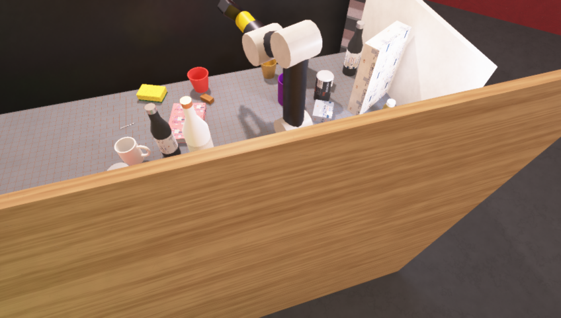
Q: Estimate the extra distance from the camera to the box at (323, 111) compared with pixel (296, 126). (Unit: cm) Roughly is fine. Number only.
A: 19
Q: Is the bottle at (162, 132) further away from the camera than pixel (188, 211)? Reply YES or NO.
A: YES
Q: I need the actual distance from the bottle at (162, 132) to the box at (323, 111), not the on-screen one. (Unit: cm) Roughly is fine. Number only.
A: 58
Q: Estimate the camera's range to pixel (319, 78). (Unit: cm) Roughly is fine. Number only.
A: 112
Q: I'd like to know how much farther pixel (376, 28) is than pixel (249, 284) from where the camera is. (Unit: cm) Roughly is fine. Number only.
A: 33
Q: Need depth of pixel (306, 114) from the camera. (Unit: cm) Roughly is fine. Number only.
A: 97
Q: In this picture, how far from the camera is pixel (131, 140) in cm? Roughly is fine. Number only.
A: 101
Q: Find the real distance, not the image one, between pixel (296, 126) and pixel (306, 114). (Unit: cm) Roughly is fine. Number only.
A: 6
